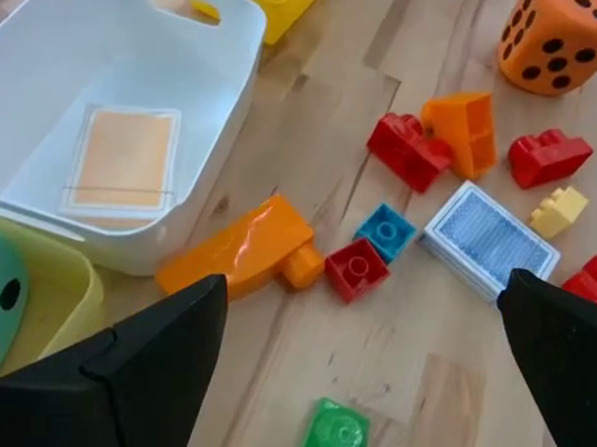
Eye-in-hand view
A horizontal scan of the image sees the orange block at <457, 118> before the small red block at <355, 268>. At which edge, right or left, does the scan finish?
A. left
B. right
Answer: A.
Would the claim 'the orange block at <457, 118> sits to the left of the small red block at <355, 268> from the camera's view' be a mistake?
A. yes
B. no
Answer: A.
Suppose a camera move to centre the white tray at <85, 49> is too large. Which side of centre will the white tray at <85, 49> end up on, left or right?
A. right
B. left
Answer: A.
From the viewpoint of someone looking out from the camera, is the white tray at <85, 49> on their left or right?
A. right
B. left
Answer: B.
